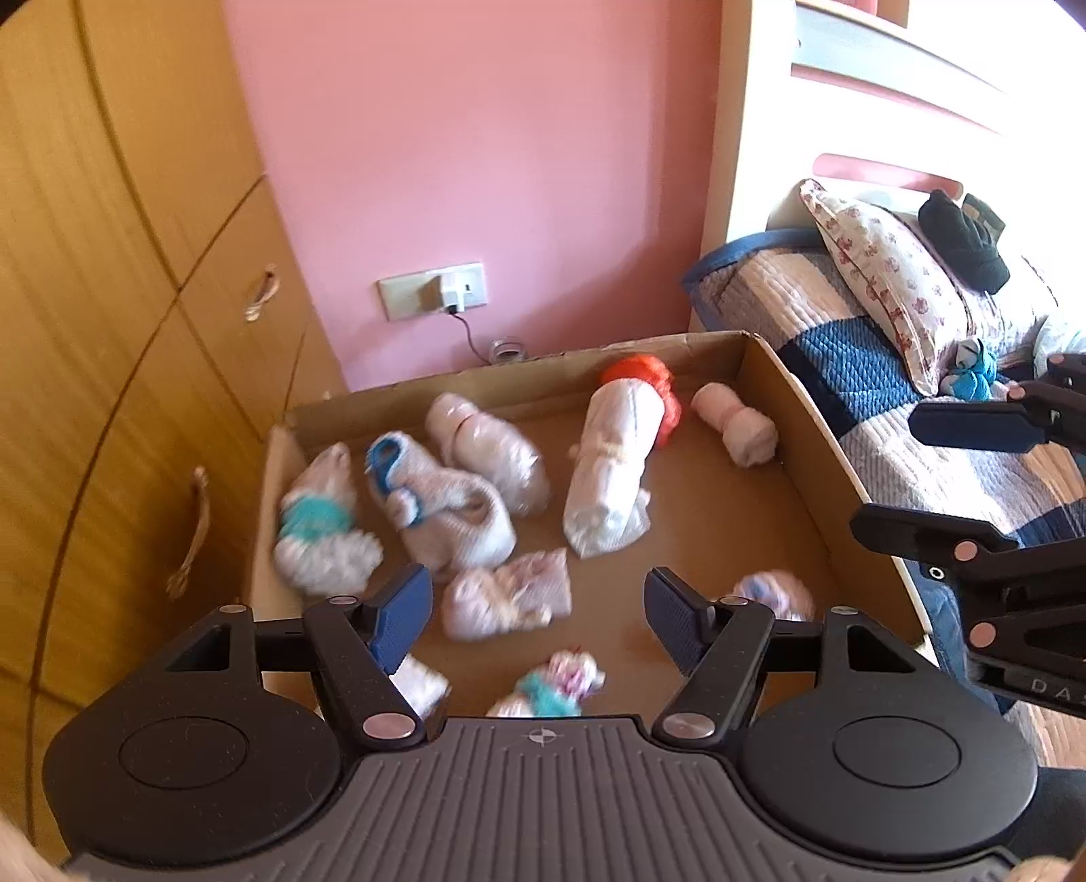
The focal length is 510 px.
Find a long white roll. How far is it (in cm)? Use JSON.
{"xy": [613, 469], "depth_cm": 25.0}
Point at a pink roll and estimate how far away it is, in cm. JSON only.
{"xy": [737, 420], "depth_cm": 28.5}
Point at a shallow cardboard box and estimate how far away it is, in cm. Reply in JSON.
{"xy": [780, 407], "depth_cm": 28.7}
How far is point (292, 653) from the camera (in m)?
0.09
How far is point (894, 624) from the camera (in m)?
0.20
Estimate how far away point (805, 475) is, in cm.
27.2
